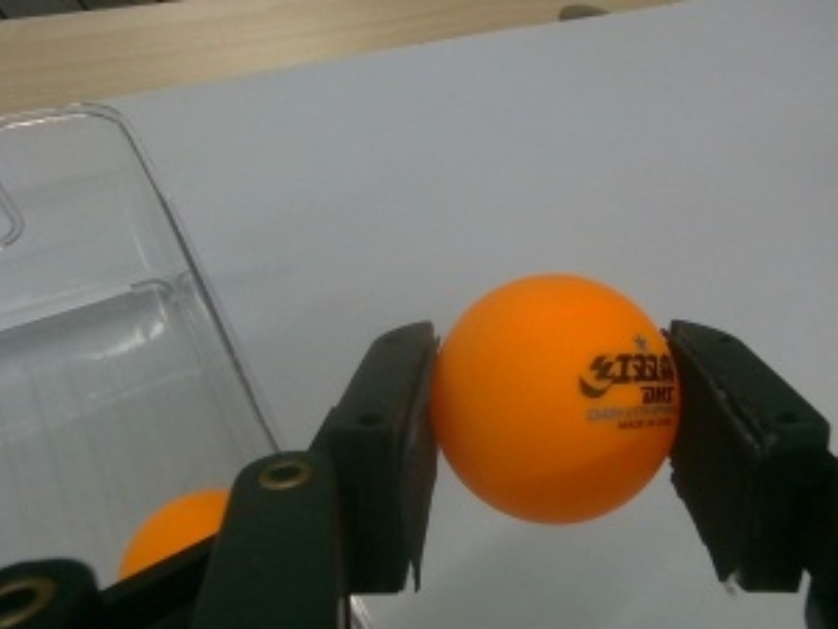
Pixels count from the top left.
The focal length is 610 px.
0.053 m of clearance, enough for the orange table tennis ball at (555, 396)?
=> yes
